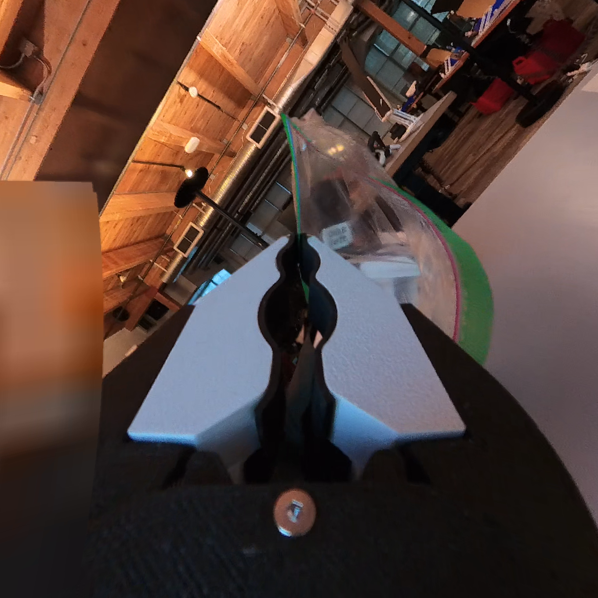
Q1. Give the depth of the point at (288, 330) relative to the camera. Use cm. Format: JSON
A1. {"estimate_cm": 17.5}

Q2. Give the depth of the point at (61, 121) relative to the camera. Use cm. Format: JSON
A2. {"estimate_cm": 268.5}

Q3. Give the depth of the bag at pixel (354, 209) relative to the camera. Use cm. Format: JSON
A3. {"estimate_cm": 15.4}

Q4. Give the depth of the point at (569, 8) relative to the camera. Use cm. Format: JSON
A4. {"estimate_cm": 375.9}

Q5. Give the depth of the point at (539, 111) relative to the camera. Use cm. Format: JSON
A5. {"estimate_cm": 255.9}

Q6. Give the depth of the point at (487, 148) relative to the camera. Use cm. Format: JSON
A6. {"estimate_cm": 330.6}

